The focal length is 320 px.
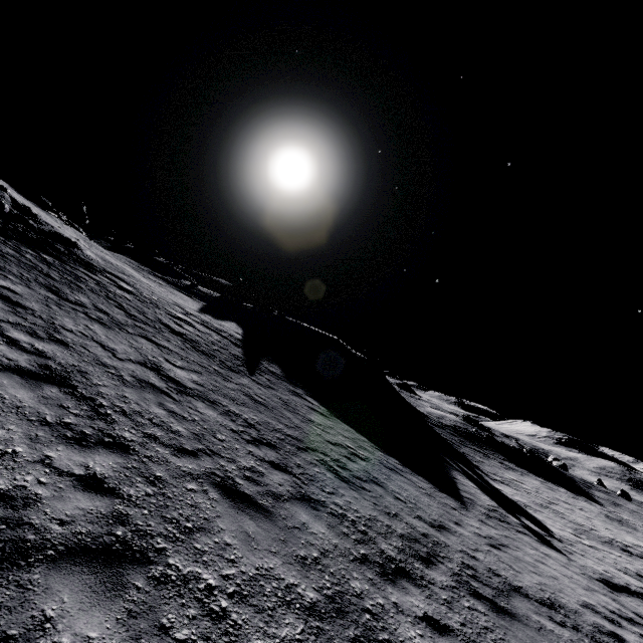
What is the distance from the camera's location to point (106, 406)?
6387mm

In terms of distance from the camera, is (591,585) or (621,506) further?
(621,506)

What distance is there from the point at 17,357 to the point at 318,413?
11.0 metres

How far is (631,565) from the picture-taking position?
1636cm

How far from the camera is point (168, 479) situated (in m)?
5.32

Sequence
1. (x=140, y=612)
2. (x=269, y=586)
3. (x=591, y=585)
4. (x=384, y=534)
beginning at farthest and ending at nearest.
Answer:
(x=591, y=585), (x=384, y=534), (x=269, y=586), (x=140, y=612)

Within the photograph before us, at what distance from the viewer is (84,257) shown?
1995 cm

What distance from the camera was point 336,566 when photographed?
548 cm

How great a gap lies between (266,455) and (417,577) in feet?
13.3

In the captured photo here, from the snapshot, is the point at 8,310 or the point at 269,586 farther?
the point at 8,310

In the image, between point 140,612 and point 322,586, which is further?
point 322,586

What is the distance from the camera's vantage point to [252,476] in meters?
6.78

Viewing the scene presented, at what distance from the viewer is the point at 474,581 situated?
24.3 ft

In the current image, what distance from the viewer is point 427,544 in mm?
8070

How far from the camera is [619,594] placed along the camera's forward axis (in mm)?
11336

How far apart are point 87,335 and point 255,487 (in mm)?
6753

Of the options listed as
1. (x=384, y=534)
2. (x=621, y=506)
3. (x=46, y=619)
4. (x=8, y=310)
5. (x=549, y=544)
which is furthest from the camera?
(x=621, y=506)

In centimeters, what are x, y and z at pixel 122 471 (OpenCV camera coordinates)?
(-307, 231, 495)

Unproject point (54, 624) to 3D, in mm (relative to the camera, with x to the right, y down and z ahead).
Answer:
(-2342, 2659, 2822)

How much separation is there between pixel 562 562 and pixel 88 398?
16283mm

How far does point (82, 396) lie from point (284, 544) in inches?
186

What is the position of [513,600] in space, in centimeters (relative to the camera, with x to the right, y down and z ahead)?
(444, 643, 742)

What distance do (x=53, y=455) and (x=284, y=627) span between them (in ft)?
12.7
